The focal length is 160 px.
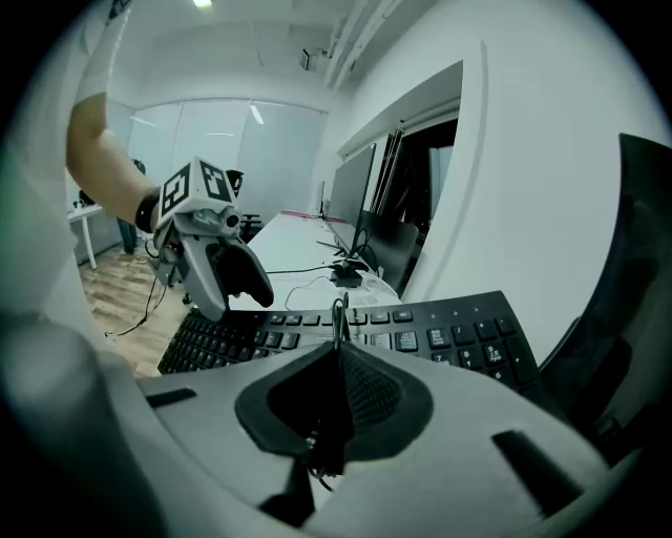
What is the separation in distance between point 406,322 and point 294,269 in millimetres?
519

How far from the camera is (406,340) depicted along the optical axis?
0.11 meters

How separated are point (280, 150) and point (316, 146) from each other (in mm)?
542

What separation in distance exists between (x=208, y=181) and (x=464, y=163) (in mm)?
631

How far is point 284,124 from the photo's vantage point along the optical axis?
5.914 ft

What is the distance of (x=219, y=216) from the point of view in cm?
17.0

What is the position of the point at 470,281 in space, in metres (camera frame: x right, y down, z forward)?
(0.374, 0.049, 0.366)

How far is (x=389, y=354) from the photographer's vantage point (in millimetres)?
83

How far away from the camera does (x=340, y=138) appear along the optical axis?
205.5cm

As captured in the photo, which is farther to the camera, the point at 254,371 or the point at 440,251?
the point at 440,251

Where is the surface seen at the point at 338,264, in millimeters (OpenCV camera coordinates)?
(0, 2, 623)

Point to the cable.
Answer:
(338,312)

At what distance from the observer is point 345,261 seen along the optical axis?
0.59 metres

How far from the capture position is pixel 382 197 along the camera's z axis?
1.22 meters

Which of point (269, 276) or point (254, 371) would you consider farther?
point (269, 276)

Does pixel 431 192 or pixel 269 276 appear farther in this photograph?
pixel 431 192

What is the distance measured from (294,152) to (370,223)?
2.10 metres

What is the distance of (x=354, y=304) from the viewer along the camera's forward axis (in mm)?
463
